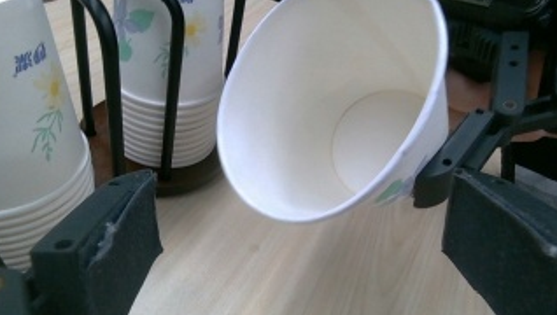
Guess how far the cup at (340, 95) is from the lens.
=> About 16.0 centimeters.
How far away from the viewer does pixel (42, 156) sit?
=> I'd estimate 14.6 centimeters.
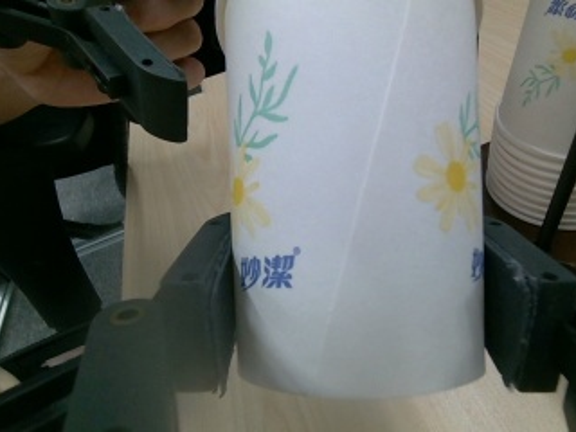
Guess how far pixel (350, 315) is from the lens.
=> About 6.0 centimeters.
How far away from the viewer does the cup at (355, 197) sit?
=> I'd estimate 5.9 centimeters.
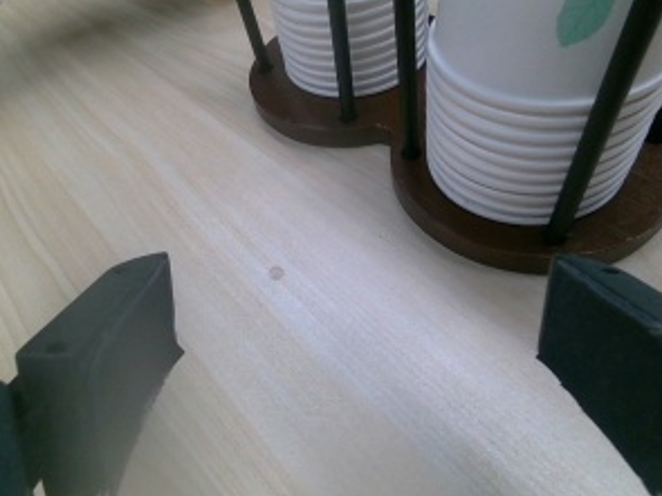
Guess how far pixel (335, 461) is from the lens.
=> About 14.7 centimeters.
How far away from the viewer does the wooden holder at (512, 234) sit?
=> I'd estimate 17.1 centimeters.
